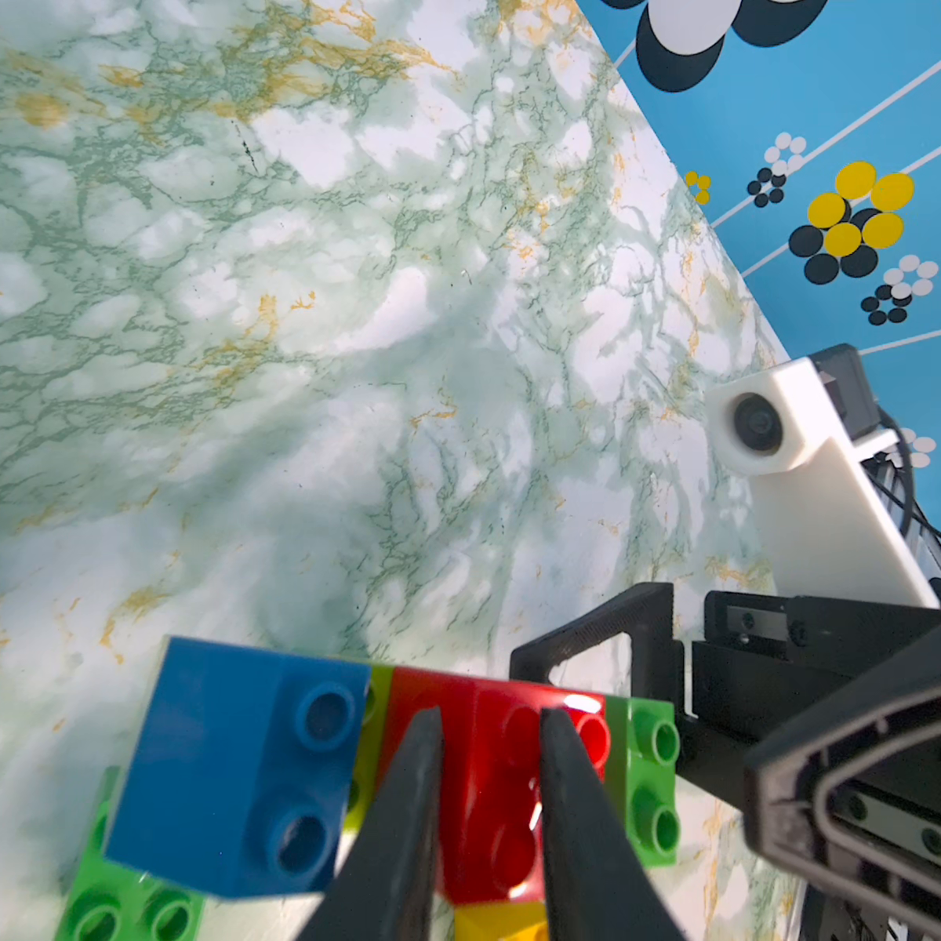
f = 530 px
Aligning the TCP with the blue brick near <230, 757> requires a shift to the left.
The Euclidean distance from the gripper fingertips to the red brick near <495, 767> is 0.005 m.
